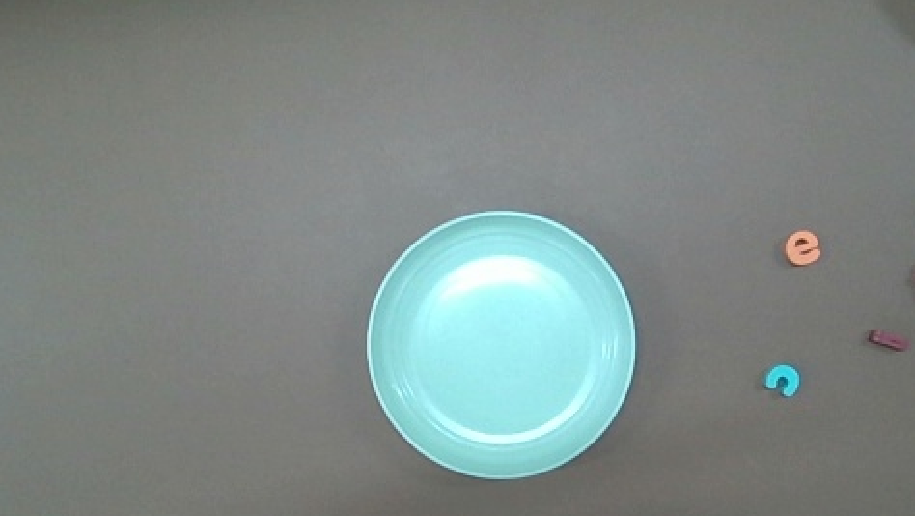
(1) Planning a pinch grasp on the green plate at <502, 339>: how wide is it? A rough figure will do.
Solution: 20 centimeters or so.
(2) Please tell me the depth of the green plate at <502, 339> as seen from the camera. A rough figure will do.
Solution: Depth: 57 centimeters.
